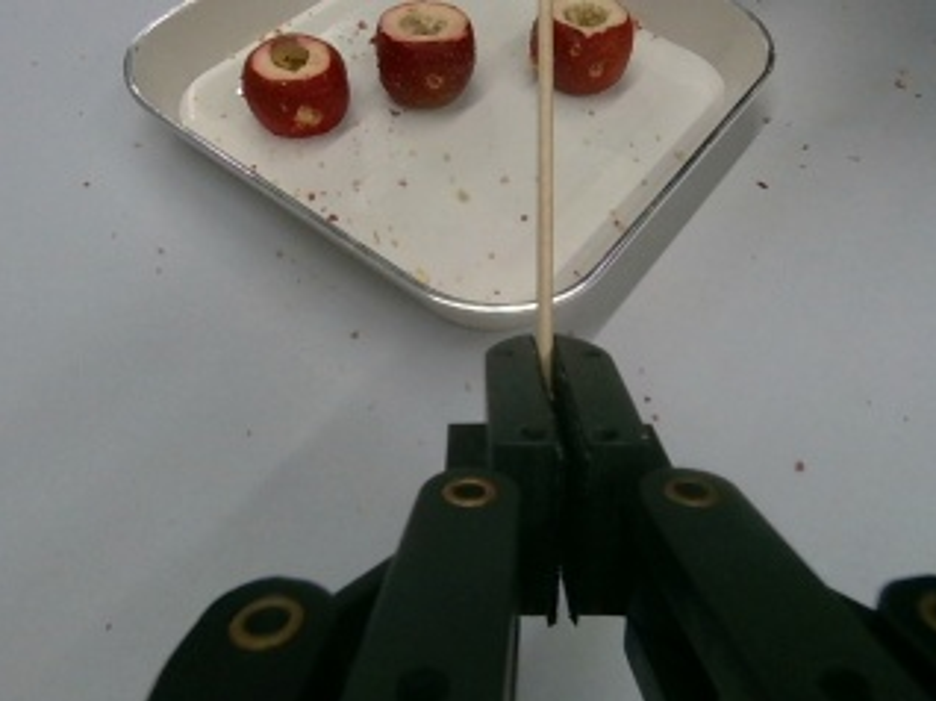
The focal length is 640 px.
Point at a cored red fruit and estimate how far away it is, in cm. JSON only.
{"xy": [295, 92], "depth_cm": 17.1}
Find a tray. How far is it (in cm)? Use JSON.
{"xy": [410, 184], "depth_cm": 17.7}
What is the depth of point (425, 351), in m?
0.154
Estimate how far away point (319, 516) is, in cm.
13.3
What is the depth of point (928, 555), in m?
0.134
